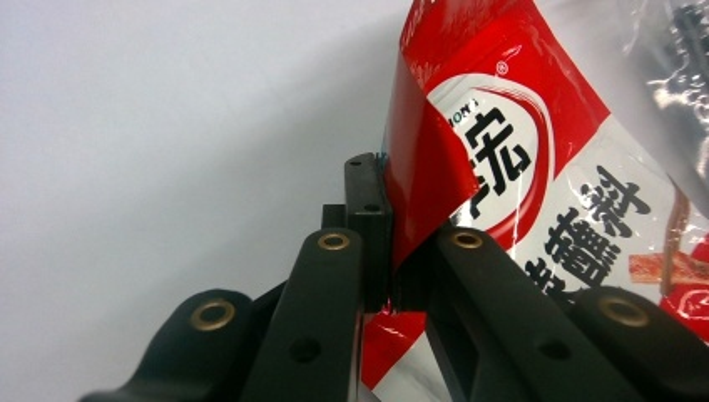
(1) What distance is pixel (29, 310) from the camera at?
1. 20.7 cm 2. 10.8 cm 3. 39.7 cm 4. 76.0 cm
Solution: 2. 10.8 cm
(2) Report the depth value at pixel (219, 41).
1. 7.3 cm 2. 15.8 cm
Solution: 2. 15.8 cm
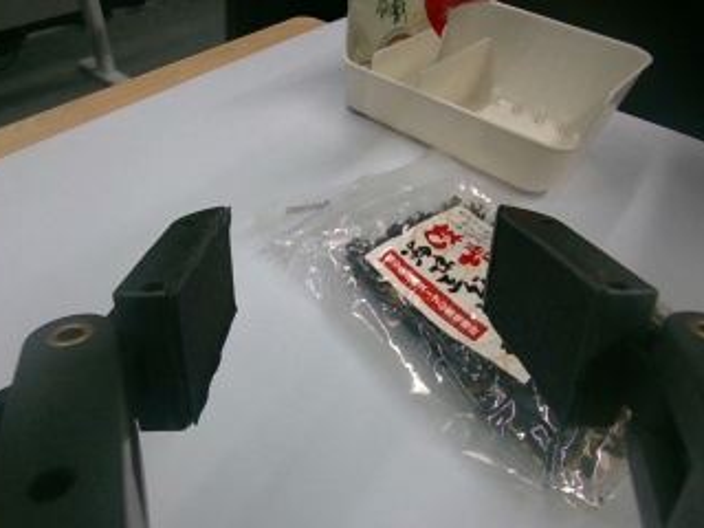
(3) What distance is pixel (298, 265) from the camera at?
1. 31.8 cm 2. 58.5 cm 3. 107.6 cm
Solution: 1. 31.8 cm
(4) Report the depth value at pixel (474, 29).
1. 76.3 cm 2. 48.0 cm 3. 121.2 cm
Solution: 2. 48.0 cm
